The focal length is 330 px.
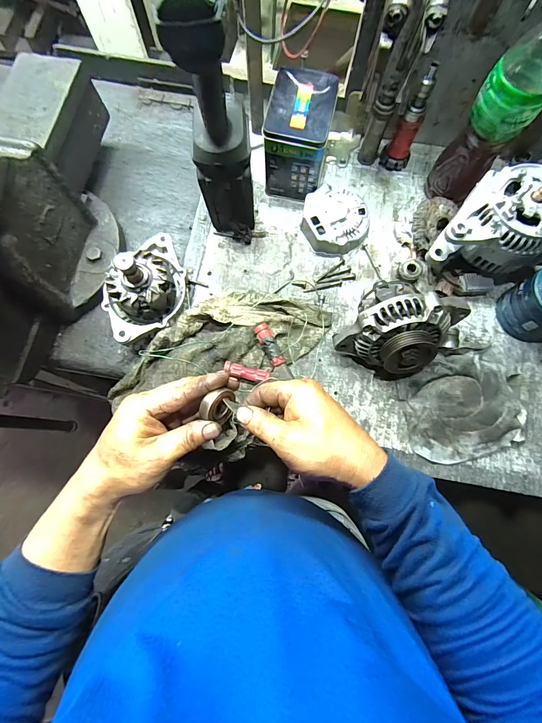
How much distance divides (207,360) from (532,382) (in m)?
0.496

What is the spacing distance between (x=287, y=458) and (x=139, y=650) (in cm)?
15.4

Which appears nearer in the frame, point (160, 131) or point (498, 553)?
point (160, 131)

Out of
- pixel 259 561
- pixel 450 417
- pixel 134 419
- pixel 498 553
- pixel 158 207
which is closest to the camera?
pixel 259 561

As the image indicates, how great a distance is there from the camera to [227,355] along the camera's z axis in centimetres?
50.5

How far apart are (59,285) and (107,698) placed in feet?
1.682

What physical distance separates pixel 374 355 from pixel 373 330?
0.055 metres

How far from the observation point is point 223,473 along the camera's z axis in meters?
1.264

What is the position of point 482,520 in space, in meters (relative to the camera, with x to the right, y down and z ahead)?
(0.868, 0.653, 1.371)

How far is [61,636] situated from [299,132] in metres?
0.635

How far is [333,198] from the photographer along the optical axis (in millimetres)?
556

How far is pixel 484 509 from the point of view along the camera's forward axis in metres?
1.379

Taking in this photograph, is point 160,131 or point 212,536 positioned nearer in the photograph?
point 212,536

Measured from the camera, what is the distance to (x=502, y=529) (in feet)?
4.450

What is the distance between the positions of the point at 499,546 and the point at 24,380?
5.544ft

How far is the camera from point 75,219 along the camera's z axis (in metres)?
0.526

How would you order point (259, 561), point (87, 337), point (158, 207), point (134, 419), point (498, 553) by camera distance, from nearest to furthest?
1. point (259, 561)
2. point (134, 419)
3. point (87, 337)
4. point (158, 207)
5. point (498, 553)

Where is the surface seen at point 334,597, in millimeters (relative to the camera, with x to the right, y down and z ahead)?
(47, 174, 246)

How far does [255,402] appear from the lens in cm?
32.5

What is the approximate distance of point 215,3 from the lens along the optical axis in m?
0.264

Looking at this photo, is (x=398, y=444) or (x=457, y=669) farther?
(x=398, y=444)

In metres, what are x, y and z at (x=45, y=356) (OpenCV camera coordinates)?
(-0.364, -0.008, 0.539)

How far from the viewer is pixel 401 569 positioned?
28.4 cm
